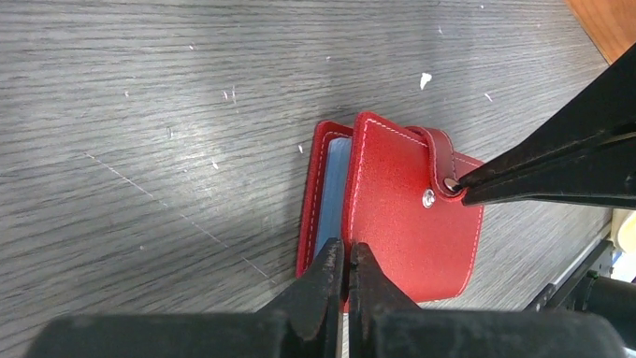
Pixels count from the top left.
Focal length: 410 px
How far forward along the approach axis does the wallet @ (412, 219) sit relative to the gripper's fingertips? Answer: 2.1 cm
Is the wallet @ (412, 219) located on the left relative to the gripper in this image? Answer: no
